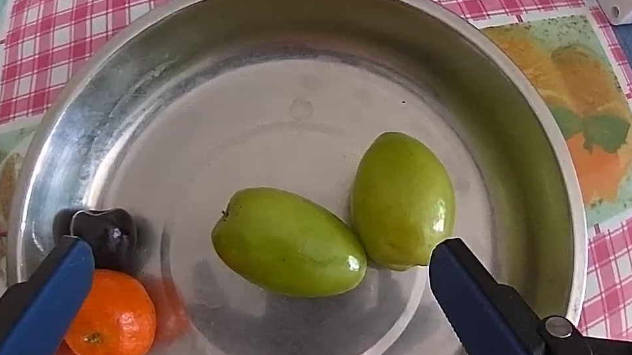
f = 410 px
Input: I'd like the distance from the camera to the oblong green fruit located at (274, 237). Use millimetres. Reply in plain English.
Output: Measured from the camera, the oblong green fruit located at (274, 237) is 134 millimetres away.
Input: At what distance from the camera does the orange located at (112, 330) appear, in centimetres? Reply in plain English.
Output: The distance from the camera to the orange located at (112, 330) is 12.9 centimetres.
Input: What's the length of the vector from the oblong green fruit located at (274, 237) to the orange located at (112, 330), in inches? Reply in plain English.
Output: Going straight from the oblong green fruit located at (274, 237) to the orange located at (112, 330) covers 2.8 inches.
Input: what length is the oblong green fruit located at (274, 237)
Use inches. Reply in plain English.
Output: Judging from the image, the oblong green fruit located at (274, 237) is about 2.2 inches long.
